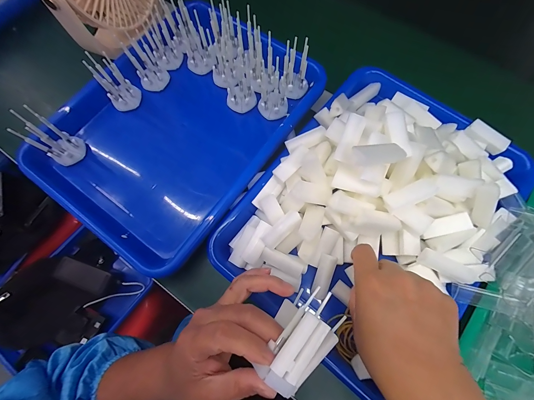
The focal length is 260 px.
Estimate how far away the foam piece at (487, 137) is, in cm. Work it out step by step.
Opposite edges: (469, 125), (504, 150)
Real size ~ 5.3 cm
Apparent size = sqrt((504 - 469)**2 + (150 - 125)**2) = 43 px
Depth = focal length * real size / apparent size = 260 * 5.3 / 43 = 32.0 cm
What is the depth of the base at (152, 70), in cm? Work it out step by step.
Opposite edges: (122, 43), (161, 90)
Real size ~ 8.1 cm
Apparent size = sqrt((161 - 122)**2 + (90 - 43)**2) = 61 px
Depth = focal length * real size / apparent size = 260 * 8.1 / 61 = 34.5 cm
